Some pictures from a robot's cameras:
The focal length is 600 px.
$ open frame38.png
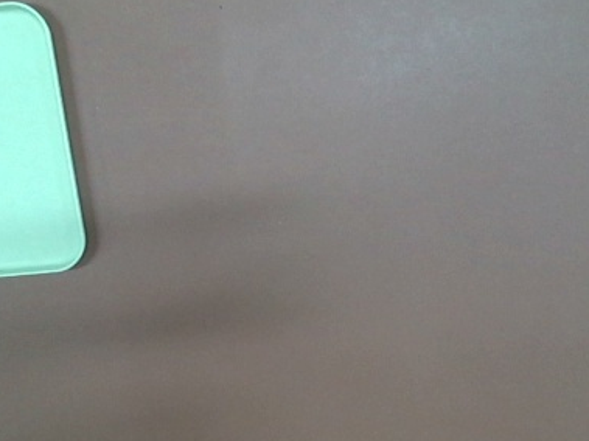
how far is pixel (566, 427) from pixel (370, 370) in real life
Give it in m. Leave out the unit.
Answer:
0.226
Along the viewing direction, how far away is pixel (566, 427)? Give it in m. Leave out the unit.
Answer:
0.644
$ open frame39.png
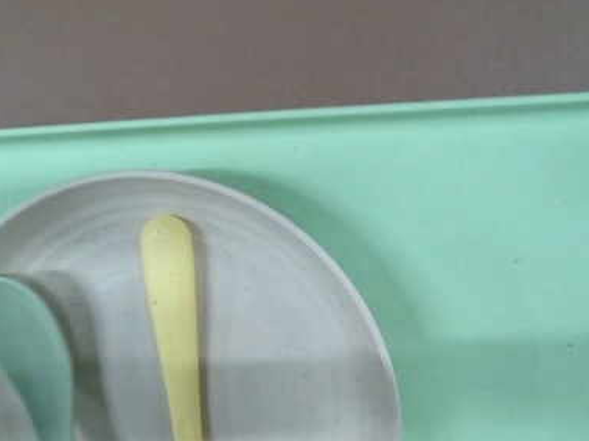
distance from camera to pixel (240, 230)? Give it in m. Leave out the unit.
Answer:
0.245
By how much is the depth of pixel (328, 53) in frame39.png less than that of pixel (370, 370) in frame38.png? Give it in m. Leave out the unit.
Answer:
0.399
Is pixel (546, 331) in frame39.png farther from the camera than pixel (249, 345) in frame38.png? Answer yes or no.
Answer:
No.
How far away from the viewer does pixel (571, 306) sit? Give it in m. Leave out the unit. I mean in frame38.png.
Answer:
0.620
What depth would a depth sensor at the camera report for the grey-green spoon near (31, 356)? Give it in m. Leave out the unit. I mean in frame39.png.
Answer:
0.247
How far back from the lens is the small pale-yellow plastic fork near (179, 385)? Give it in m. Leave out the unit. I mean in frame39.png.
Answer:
0.247
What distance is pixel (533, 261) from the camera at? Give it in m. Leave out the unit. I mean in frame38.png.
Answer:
0.613
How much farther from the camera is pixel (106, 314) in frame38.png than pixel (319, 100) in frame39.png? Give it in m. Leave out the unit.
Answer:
0.394
